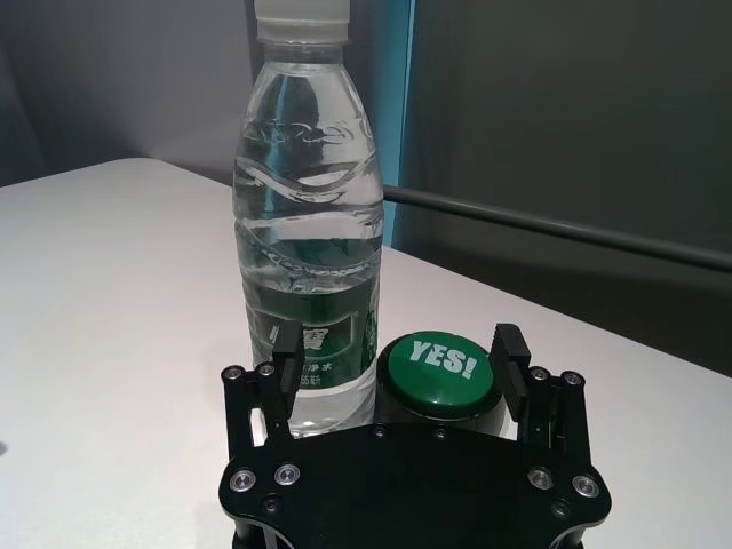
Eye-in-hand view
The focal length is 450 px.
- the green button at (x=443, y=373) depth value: 23.6 centimetres
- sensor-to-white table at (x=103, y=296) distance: 34.7 centimetres
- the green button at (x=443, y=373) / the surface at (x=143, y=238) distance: 32.9 centimetres
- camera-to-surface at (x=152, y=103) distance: 63.3 centimetres
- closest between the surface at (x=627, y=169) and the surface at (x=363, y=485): the surface at (x=363, y=485)
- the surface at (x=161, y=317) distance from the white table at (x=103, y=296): 6.0 centimetres
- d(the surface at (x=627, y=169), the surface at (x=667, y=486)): 53.2 centimetres
